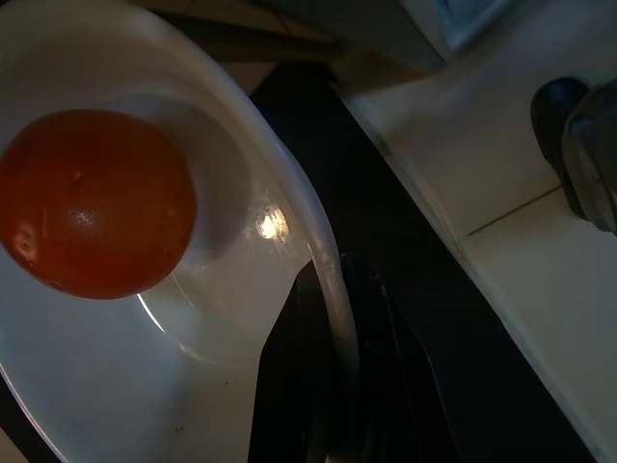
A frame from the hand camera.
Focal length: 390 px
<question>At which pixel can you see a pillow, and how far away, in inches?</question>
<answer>not found</answer>
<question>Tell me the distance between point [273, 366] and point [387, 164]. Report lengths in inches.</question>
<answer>around 24.1 inches</answer>
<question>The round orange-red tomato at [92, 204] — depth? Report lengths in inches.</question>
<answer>around 3.6 inches</answer>
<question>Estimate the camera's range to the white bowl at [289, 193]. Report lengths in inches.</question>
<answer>around 2.7 inches</answer>
